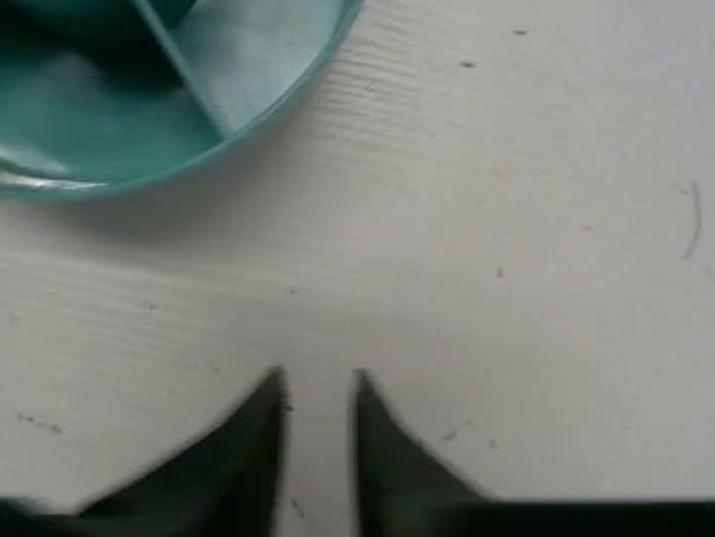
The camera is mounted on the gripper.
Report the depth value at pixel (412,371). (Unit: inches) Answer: ~9.8 inches.
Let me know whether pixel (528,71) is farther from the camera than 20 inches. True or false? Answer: False.
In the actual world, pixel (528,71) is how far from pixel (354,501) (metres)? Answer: ~0.169 metres.
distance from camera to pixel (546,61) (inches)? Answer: ~9.6 inches.
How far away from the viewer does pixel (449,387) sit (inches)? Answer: ~9.9 inches.
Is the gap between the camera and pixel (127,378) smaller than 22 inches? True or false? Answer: True.
